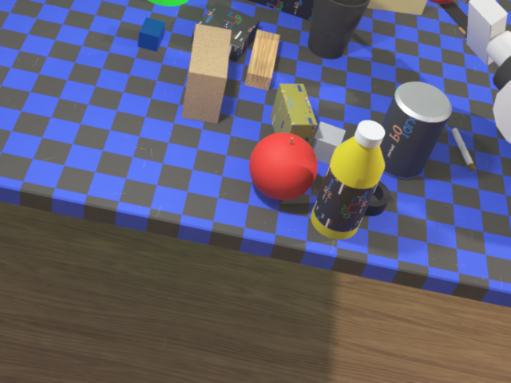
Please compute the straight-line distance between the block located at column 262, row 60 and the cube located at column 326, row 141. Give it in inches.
7.1

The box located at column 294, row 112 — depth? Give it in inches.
39.7

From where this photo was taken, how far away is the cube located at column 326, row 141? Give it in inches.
40.3

